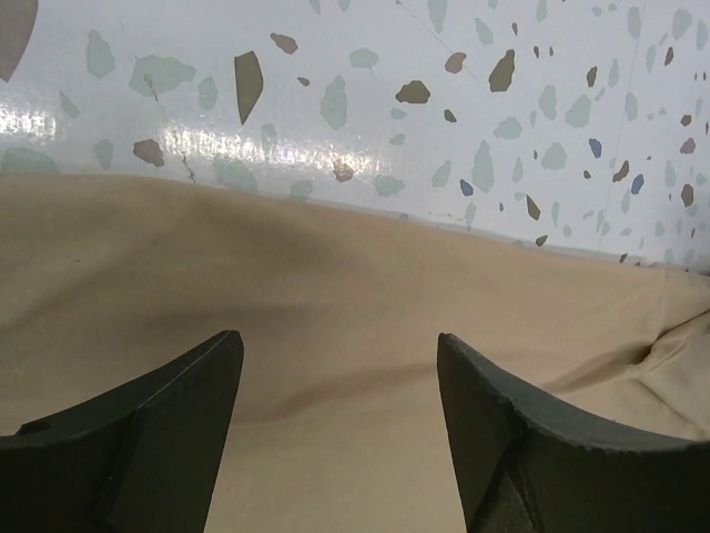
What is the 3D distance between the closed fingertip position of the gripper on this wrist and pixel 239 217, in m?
0.068

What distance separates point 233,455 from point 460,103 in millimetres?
201

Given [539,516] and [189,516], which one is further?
[189,516]

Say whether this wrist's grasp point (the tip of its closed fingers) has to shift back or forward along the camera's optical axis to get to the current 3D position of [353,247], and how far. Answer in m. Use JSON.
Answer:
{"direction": "forward", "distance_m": 0.056}

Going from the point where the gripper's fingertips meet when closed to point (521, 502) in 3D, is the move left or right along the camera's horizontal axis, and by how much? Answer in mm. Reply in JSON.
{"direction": "right", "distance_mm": 36}

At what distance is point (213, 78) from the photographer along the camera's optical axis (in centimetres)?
16.2

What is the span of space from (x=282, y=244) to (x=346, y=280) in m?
0.036

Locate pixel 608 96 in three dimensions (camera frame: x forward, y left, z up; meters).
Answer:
(0.270, -0.155, 0.110)

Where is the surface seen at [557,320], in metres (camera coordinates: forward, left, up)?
(0.286, -0.130, -0.033)

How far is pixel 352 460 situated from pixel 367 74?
0.624 ft

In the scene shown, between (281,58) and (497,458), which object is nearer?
(497,458)

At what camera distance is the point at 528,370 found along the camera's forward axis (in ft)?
0.923

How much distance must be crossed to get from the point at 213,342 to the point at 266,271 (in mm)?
61

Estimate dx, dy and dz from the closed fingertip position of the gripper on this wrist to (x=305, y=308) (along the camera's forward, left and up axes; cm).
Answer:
(4.9, 1.8, 0.7)

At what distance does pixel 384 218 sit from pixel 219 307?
0.282ft

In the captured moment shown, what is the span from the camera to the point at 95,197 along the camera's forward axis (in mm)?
151

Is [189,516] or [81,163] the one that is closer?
[189,516]

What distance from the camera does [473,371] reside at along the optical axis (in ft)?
0.347

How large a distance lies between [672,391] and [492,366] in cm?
34.2

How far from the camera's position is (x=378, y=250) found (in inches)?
8.28

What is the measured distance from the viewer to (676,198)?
32.9 centimetres

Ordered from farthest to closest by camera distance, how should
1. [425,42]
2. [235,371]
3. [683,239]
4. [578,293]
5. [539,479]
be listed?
[683,239]
[578,293]
[425,42]
[235,371]
[539,479]

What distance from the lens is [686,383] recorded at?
36.2 centimetres

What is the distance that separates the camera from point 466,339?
0.249 meters

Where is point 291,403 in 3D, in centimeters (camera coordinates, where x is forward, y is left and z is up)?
(20.3, 3.3, -6.3)

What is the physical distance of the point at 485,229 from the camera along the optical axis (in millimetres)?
242

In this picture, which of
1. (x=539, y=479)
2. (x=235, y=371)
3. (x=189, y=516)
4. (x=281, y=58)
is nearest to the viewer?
(x=539, y=479)
